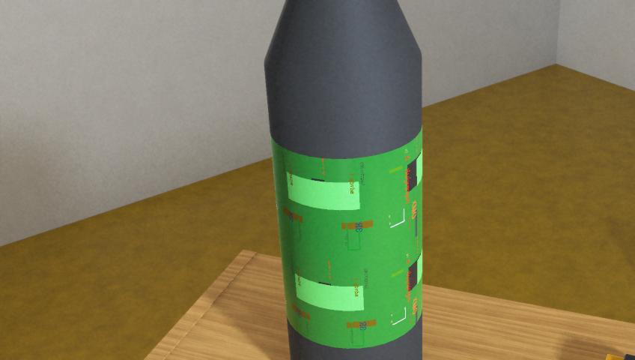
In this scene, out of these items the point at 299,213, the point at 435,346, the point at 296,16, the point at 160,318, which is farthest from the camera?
the point at 160,318

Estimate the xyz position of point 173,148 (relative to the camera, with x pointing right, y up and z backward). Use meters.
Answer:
(-0.608, 0.134, -3.697)

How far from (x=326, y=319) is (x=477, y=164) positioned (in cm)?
343.7

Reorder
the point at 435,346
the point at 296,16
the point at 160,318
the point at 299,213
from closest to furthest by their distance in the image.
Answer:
the point at 296,16, the point at 299,213, the point at 435,346, the point at 160,318

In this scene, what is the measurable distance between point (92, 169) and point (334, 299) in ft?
10.553

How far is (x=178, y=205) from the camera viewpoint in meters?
3.639

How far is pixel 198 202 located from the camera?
144.02 inches

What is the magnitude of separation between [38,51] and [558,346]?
3017mm

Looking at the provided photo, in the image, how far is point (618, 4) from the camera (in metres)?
4.365

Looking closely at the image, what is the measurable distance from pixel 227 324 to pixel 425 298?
0.127 m

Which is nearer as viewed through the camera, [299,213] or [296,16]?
[296,16]

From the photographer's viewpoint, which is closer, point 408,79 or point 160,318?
point 408,79

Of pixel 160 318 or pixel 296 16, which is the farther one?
pixel 160 318

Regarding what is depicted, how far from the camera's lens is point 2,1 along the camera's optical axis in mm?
3098

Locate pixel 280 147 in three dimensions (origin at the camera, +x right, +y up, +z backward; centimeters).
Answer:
(-1.8, 1.6, -42.2)

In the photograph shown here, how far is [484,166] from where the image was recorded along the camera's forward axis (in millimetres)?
3800

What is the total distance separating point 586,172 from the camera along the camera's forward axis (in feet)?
12.132

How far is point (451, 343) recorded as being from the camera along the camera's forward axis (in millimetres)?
519

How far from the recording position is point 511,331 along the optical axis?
1.725ft

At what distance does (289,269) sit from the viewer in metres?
0.456

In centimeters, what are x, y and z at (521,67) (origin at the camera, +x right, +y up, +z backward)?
(109.3, 60.0, -470.0)

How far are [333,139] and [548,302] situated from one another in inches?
104.27

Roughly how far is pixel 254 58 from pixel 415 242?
3368mm
